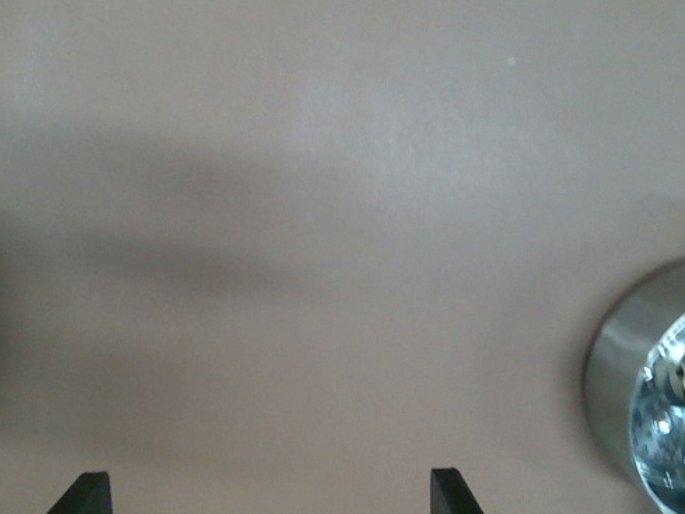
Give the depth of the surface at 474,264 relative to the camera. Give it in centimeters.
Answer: About 49 cm from the camera.
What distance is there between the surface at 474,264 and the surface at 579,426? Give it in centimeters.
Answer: About 20 cm.
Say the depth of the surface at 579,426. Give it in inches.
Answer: It's 21 in away.
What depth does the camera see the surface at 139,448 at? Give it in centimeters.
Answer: Maybe 51 cm.
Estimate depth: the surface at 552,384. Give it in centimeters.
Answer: 52 cm or so.
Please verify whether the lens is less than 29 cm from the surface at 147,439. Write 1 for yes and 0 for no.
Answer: 0
